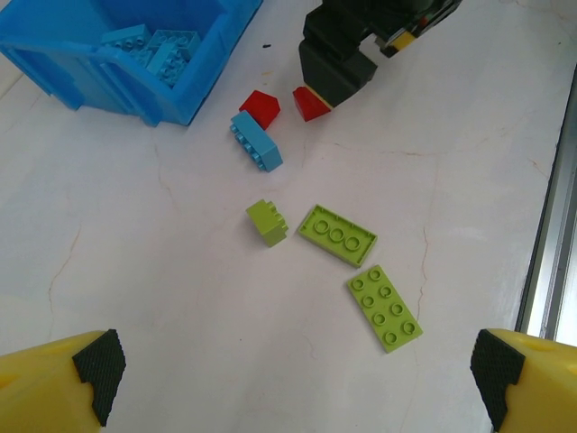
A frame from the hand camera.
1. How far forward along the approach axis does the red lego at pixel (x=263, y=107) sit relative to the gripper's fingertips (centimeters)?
About 32.4 centimeters
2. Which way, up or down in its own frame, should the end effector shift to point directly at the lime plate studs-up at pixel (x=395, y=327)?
Down
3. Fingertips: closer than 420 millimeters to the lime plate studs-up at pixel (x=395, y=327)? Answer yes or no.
Yes
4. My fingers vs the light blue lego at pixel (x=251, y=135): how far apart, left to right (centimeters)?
Left 4.2 centimeters
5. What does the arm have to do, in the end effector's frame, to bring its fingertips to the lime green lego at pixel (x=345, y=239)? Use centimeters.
Right 4.7 centimeters / down 8.2 centimeters / forward 20.4 centimeters
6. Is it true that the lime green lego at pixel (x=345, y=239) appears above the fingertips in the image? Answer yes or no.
Yes
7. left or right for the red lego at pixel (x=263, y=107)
Left
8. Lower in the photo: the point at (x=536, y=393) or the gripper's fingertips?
The point at (x=536, y=393)
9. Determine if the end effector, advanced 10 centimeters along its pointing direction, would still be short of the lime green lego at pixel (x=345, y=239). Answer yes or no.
Yes
